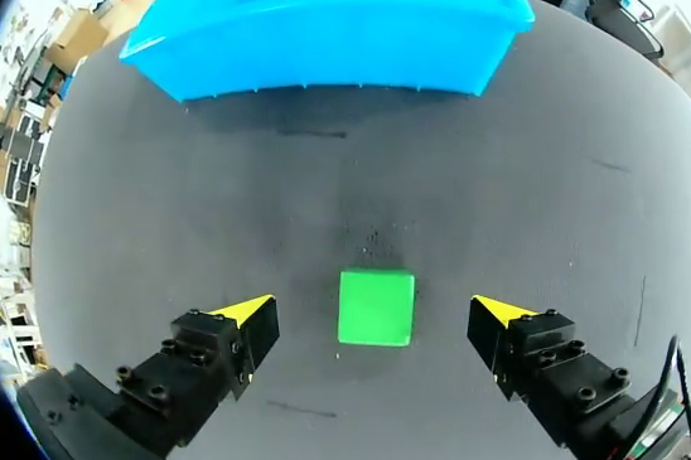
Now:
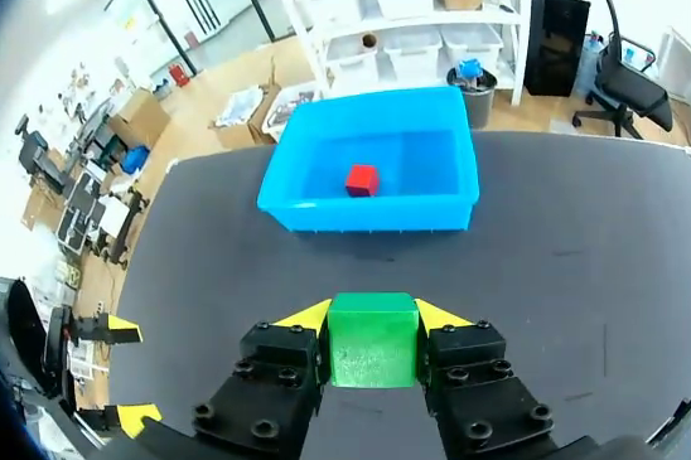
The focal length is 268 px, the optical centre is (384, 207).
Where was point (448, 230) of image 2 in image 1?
[448, 90]
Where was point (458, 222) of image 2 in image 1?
[469, 79]
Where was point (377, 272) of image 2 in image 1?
[313, 157]
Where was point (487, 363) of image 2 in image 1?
on the gripper
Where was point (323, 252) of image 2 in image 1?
[222, 127]
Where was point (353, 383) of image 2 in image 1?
moved
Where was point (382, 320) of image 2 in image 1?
moved
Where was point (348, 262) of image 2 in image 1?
[262, 140]
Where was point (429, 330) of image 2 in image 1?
on the gripper
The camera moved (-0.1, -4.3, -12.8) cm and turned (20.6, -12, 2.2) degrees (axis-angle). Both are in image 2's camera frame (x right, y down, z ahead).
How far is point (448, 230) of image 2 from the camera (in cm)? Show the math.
Match in image 1: (448, 90)
Lens distortion: too large to triangulate
Depth ≈ 28.1 cm
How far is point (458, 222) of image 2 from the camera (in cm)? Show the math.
Match in image 1: (469, 79)
Lens distortion: too large to triangulate
Depth ≈ 26.2 cm
